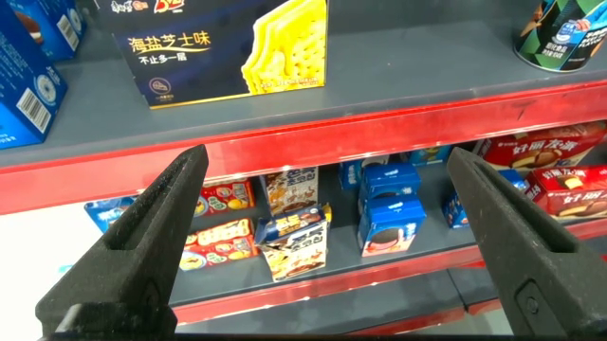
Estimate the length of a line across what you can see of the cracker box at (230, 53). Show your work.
Physical size ≈ 16.1 cm
Endpoints: (122, 53), (325, 53)
Size in the image = 325 - 122 = 203 px
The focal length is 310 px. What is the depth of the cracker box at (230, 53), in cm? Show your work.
Distance from the camera = focal length * physical size / size in the image = 310 * 16.1 / 203 = 24.6 cm
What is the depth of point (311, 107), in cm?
27.3
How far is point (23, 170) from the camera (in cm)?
23.8
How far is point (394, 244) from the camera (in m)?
0.58
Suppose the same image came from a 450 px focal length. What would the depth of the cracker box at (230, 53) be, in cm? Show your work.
Distance from the camera = focal length * physical size / size in the image = 450 * 16.1 / 203 = 35.7 cm
